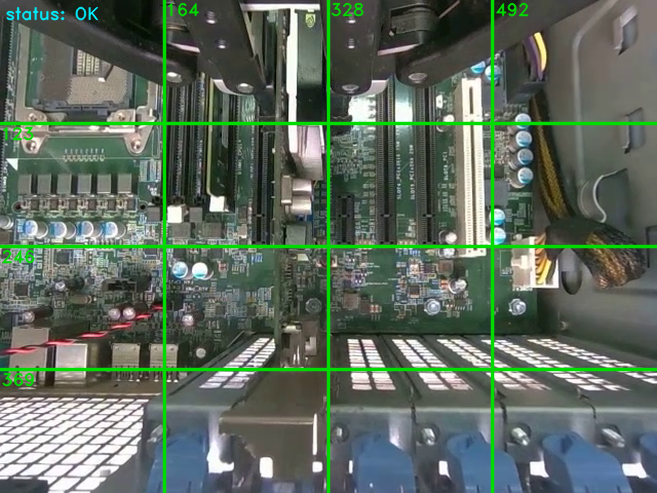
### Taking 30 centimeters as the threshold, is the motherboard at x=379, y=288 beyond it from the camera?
No

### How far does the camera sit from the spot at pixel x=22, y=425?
Depth: 13.2 centimeters.

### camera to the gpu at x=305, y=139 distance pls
The camera is 12.7 centimeters from the gpu at x=305, y=139.

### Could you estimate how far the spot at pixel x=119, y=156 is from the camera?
It's about 20.8 centimeters away.

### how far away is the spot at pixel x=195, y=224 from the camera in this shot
Depth: 20.3 centimeters.

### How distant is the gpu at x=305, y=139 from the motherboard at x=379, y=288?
9.7 centimeters or so.

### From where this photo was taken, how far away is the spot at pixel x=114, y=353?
Close to 18.5 centimeters.

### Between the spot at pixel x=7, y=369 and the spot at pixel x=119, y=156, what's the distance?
It's about 11.4 centimeters.

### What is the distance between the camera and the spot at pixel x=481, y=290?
19.9 centimeters or so.

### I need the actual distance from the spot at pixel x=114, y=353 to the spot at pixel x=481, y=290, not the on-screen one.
Around 17.7 centimeters, point to point.

